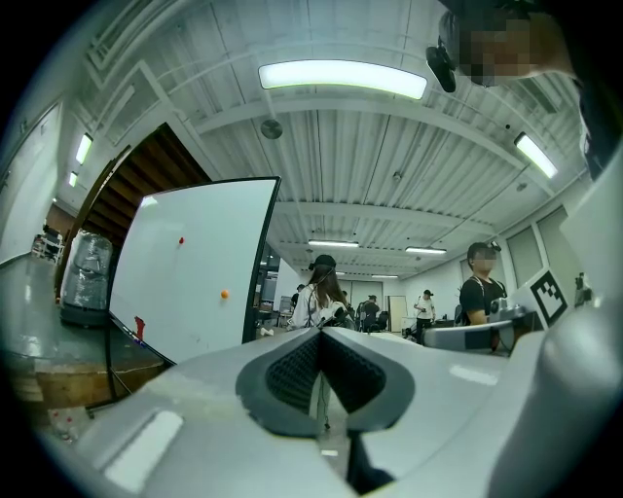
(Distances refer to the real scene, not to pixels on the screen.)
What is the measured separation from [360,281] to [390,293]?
3.492 feet

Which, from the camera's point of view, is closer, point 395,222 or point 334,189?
point 334,189

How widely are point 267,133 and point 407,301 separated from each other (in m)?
5.54

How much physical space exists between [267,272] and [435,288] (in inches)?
212.40

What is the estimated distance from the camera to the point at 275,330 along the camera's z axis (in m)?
1.78

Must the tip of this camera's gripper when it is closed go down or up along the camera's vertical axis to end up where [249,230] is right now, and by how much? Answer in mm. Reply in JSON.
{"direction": "up", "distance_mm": 131}

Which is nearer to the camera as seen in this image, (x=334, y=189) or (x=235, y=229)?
(x=235, y=229)

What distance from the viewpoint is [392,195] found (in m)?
2.07

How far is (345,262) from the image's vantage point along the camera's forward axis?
14.060ft

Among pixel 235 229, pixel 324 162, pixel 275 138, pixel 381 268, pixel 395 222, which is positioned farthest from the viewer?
pixel 381 268

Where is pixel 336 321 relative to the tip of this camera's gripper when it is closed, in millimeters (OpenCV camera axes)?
(146, 435, 825)

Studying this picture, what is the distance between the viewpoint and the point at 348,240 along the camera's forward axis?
3.55m

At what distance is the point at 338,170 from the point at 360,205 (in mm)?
781

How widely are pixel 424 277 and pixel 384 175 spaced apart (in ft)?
13.01

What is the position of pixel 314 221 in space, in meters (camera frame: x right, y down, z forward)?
(0.024, -0.591, 2.978)

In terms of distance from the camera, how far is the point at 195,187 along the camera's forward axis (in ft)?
2.16

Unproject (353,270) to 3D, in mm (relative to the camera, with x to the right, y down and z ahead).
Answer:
(1182, 620, 4216)

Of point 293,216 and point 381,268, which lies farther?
point 381,268

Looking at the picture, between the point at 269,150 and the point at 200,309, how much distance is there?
185.6 cm

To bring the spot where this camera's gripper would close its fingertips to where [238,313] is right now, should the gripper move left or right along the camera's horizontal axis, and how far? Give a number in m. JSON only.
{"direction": "left", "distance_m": 0.260}

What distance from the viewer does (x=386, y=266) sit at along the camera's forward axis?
13.712ft

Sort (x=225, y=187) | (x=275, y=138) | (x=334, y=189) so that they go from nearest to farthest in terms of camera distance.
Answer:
(x=225, y=187), (x=275, y=138), (x=334, y=189)

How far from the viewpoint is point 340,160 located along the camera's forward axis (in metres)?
1.66

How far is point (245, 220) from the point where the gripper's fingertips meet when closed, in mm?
555

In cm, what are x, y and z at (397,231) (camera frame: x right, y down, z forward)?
(186.0, -40.0, 298.7)

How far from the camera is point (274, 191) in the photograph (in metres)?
0.60

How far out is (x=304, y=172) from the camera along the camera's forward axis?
1.90m
